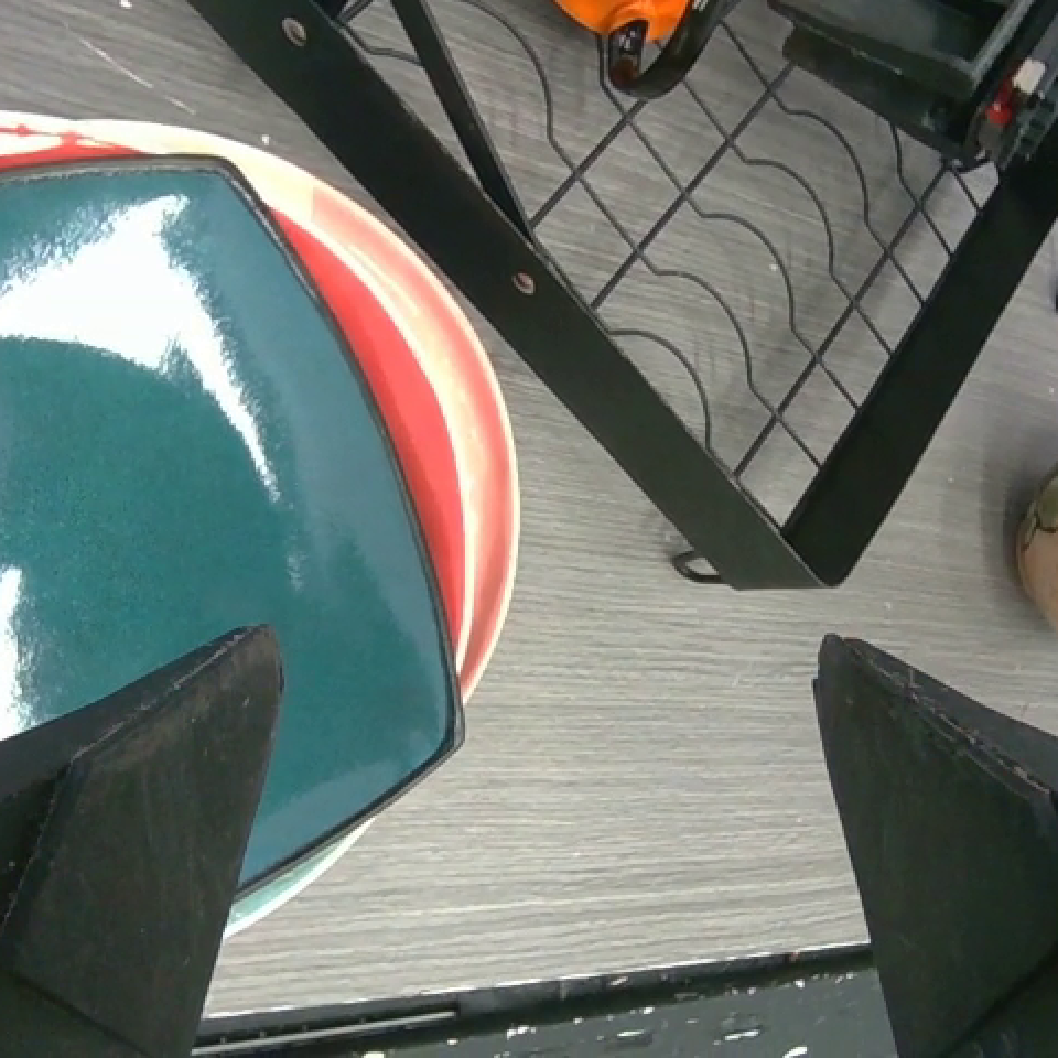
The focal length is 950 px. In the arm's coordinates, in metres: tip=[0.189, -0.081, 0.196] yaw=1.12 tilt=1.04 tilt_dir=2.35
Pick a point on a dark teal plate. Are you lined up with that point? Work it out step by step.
Dark teal plate: pixel (14, 452)
Going straight down, the gripper lands at: (328, 630)
Error right in the image ≈ -0.073 m
Error up in the image ≈ 0.043 m
Image right, in the arm's axes = (cos(yaw), sin(yaw)) = (cos(1.12), sin(1.12)) = (0.436, 0.900)
Image up, in the arm's axes = (-sin(yaw), cos(yaw)) = (-0.900, 0.436)
Move = error right * image right + error up * image up = -0.073 * (0.436, 0.900) + 0.043 * (-0.900, 0.436) = (-0.071, -0.047) m
Target = tip + move = (0.189, -0.081) + (-0.071, -0.047) = (0.118, -0.128) m
Length of the move = sqrt((-0.071)^2 + (-0.047)^2) = 0.085 m
Lined up (within 0.02 m)? 0.085 >= 0.02, so no
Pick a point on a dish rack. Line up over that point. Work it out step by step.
Dish rack: pixel (735, 263)
Going straight down, the gripper lands at: (328, 630)
Error right in the image ≈ 0.191 m
Error up in the image ≈ 0.151 m
Image right, in the arm's axes = (cos(yaw), sin(yaw)) = (cos(1.12), sin(1.12)) = (0.436, 0.900)
Image up, in the arm's axes = (-sin(yaw), cos(yaw)) = (-0.900, 0.436)
Move = error right * image right + error up * image up = 0.191 * (0.436, 0.900) + 0.151 * (-0.900, 0.436) = (-0.053, 0.238) m
Target = tip + move = (0.189, -0.081) + (-0.053, 0.238) = (0.136, 0.157) m
Length of the move = sqrt((-0.053)^2 + 0.238^2) = 0.244 m
Lined up to begin with (within 0.02 m)? 0.244 >= 0.02, so no
